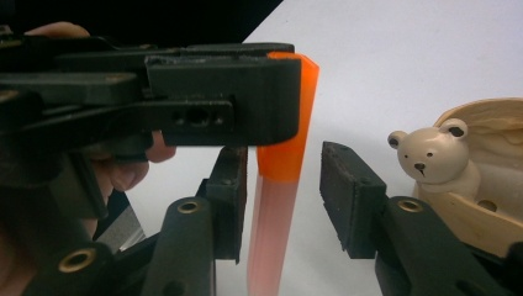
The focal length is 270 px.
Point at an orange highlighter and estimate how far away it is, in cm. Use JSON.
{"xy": [280, 157], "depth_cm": 9.6}
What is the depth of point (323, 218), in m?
0.227
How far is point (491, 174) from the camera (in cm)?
17.4
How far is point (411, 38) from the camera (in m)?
0.298
